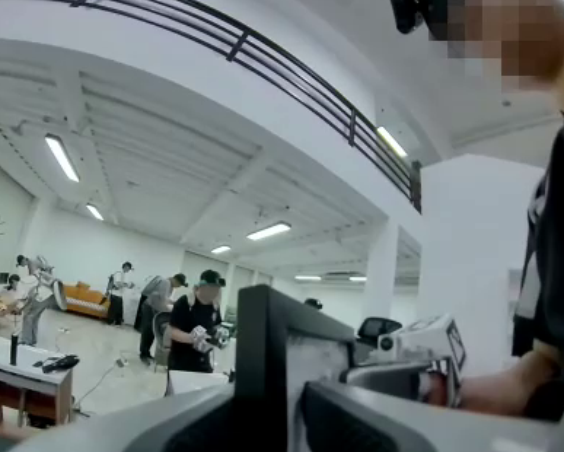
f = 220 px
<question>Tell me if pixel x=287, y=171 is farther away than pixel x=127, y=339.
a. No
b. Yes</question>
<answer>a</answer>
<question>Tell me if pixel x=384, y=314 is farther away than pixel x=462, y=197.
a. No
b. Yes</question>
<answer>a</answer>
<question>Tell me if pixel x=430, y=336 is farther away than pixel x=322, y=73.
a. Yes
b. No</question>
<answer>b</answer>
<question>what's the real distance pixel x=430, y=336 to pixel x=462, y=197
a. 3.45 m
b. 5.02 m</question>
<answer>a</answer>
